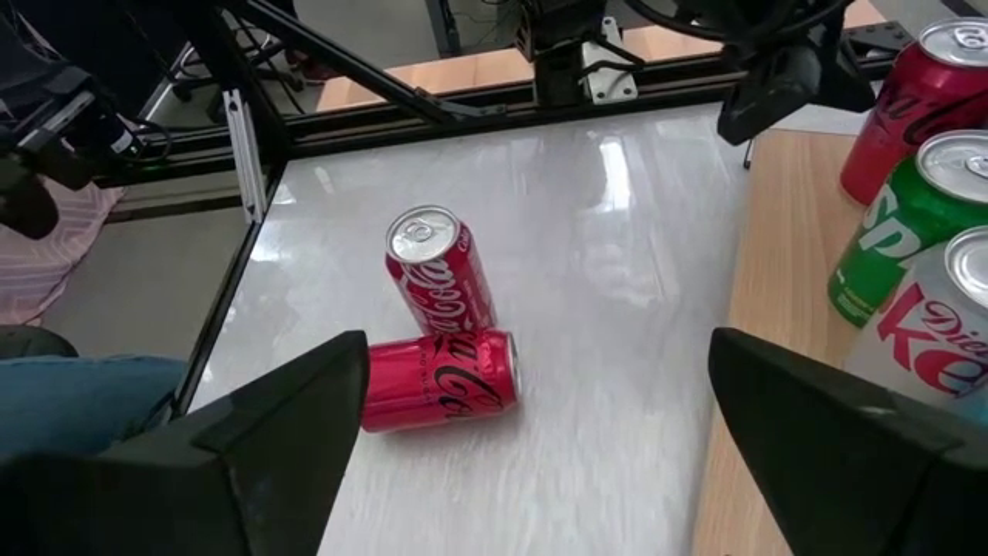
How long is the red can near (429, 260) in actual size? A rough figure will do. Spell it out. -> nine centimetres
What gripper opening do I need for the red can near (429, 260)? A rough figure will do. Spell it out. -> six centimetres
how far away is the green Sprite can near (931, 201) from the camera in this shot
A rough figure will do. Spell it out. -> twenty-five centimetres
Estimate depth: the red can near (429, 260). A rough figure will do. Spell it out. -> thirty-three centimetres
